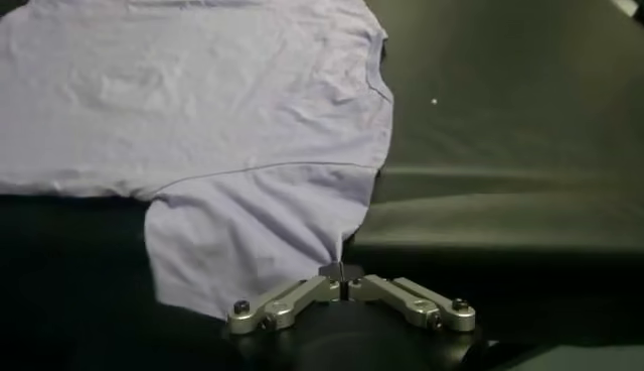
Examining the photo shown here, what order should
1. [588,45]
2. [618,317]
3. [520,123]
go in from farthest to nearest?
1. [588,45]
2. [520,123]
3. [618,317]

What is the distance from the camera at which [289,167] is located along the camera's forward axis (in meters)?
0.305

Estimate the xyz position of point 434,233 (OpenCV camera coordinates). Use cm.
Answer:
(8.9, 3.4, 26.9)

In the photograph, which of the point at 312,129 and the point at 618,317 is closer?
the point at 618,317

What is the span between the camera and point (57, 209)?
0.961ft

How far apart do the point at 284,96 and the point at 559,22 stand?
40.9cm

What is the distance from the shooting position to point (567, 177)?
0.299 metres

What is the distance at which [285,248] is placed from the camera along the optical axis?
10.09 inches

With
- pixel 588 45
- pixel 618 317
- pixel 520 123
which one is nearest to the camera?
pixel 618 317

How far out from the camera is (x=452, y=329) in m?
0.149

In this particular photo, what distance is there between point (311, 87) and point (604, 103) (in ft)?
1.062

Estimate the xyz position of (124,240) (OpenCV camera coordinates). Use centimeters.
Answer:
(-16.6, 4.1, 27.3)

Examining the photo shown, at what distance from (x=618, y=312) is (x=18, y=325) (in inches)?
17.55

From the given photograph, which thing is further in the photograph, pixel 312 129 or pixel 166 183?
pixel 312 129

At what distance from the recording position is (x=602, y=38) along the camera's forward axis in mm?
434

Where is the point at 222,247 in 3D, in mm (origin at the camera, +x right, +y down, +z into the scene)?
(-80, 44, 261)

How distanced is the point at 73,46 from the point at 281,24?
0.287 metres

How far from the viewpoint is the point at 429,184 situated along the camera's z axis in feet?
0.980

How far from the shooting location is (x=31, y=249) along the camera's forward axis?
272 mm

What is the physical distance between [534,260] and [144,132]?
382 mm

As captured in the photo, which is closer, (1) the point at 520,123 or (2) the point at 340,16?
(1) the point at 520,123

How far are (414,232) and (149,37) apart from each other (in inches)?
17.66

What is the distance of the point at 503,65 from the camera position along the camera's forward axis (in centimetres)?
40.7
